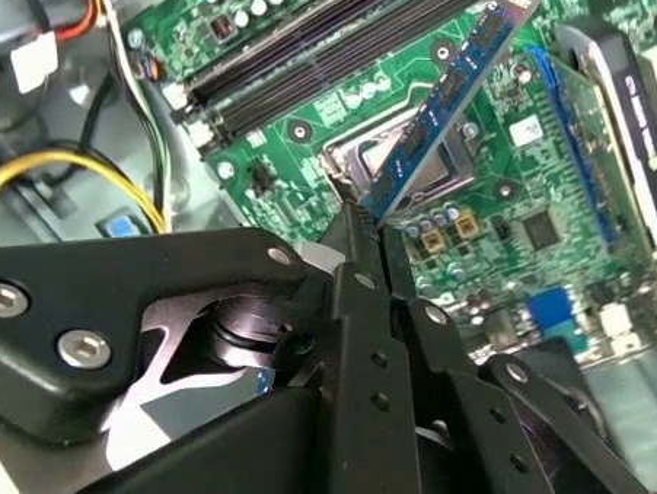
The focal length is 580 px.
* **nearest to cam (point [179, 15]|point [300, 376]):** Point [300, 376]
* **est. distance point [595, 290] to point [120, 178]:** 25.1 cm
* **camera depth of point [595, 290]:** 31.2 cm
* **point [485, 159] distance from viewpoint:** 28.6 cm
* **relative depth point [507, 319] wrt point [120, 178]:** 5.9 cm
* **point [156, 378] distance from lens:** 9.6 cm
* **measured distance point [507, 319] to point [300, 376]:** 24.7 cm
